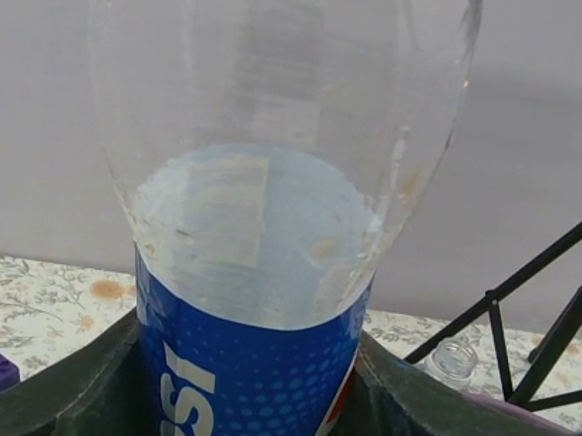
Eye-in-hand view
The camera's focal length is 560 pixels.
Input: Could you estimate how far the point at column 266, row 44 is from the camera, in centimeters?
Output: 7.2 centimeters.
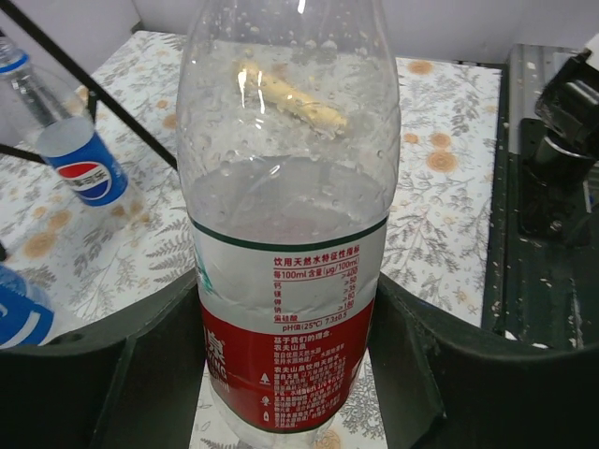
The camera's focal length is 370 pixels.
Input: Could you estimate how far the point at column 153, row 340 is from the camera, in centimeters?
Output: 8.4 centimeters.
